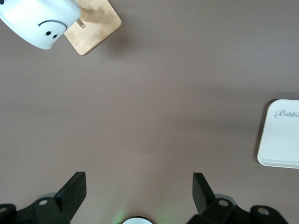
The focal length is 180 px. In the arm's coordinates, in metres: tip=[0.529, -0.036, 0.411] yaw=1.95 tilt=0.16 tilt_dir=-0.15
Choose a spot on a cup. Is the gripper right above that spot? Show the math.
Cup: pixel (40, 21)
Spot straight below the gripper: (158, 104)
Error right in the image ~ -0.159 m
Error up in the image ~ 0.174 m
Image right, in the arm's axes = (cos(yaw), sin(yaw)) = (cos(1.95), sin(1.95)) = (-0.370, 0.929)
Image up, in the arm's axes = (-sin(yaw), cos(yaw)) = (-0.929, -0.370)
Move = error right * image right + error up * image up = -0.159 * (-0.370, 0.929) + 0.174 * (-0.929, -0.370) = (-0.103, -0.212) m
Target = tip + move = (0.529, -0.036) + (-0.103, -0.212) = (0.426, -0.248) m
Distance to move = sqrt((-0.103)**2 + (-0.212)**2) = 0.236 m
Lined up (within 0.02 m)? 0.236 >= 0.02, so no
